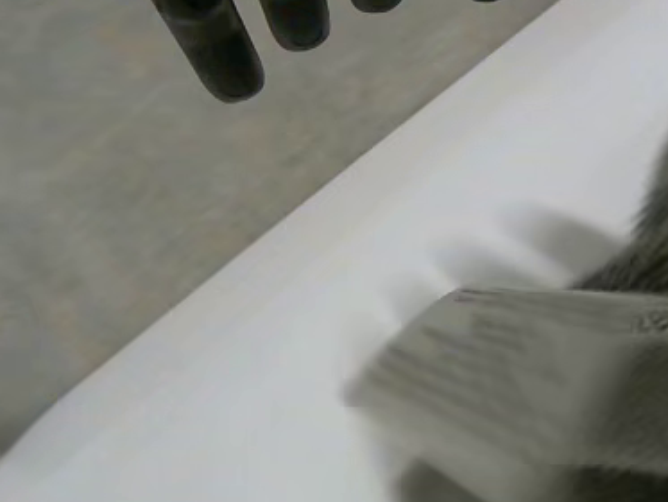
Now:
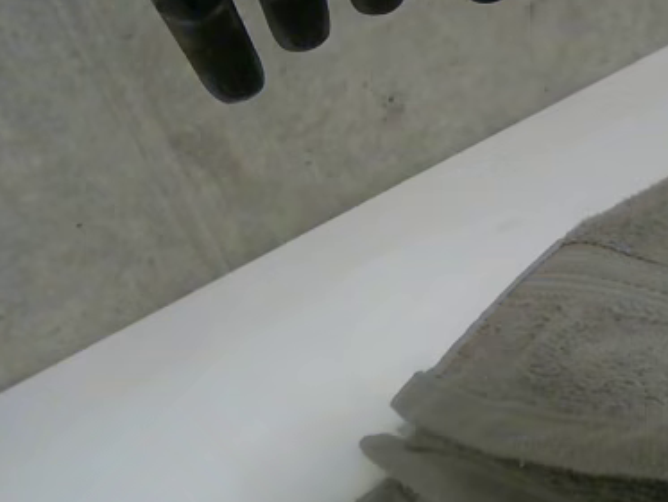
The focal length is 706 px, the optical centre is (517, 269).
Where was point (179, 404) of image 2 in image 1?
[478, 204]
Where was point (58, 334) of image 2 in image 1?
[315, 179]
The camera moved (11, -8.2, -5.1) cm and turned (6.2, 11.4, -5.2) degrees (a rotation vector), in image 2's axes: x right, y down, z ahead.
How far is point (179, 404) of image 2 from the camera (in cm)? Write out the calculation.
Same point in image 1: (478, 204)
Lens distortion: small
Without the rotation = (478, 204) rotated by (-6.2, -11.4, 5.2) degrees = (337, 270)
Shift in x = 337 − 179 = 158 px
Pixels from centre = 337 − 517 = -180 px
Depth = (focal length × move right − pixels from centre × move ahead) ÷ shift = (706 × 11 − (-180) × (-5.1)) ÷ 158 = (7766 − 918) ÷ 158 = 6848 ÷ 158 = 43.3 cm
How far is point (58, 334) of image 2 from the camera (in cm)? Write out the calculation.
Same point in image 1: (315, 179)
Lens distortion: small
Without the rotation = (315, 179) rotated by (-6.2, -11.4, 5.2) degrees = (161, 226)
Shift in y = 226 − 334 = -108 px
Pixels from centre = 226 − 269 = -43 px
Depth = (focal length × move down − pixels from centre × move ahead) ÷ shift = (706 × (-8.2) − (-43) × (-5.1)) ÷ (-108) = (-5789.2 − 219.3) ÷ (-108) = -6008.5 ÷ (-108) = 55.6 cm
